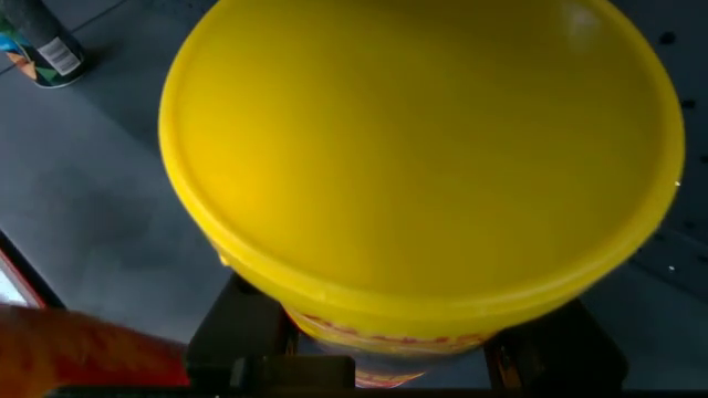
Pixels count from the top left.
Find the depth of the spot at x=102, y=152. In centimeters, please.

35.0

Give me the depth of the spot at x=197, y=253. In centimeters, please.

28.7

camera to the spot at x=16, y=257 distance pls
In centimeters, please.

29.8

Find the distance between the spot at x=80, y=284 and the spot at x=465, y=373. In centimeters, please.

28.9

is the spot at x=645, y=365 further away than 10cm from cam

yes

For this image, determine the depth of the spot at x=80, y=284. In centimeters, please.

27.9

